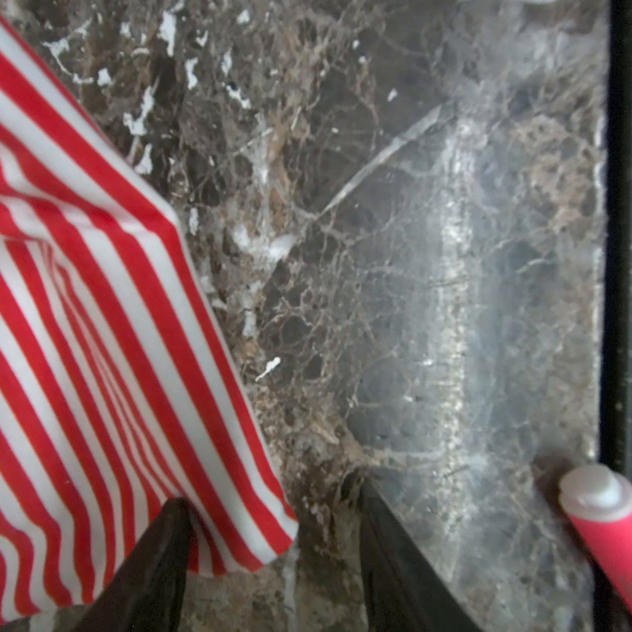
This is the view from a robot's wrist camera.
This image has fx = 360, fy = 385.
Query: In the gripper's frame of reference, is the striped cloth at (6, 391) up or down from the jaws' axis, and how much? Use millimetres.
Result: 21 mm up
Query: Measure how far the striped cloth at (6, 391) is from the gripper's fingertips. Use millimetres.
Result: 86 mm
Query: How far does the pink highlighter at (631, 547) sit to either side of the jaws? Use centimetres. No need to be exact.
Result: 8 cm right
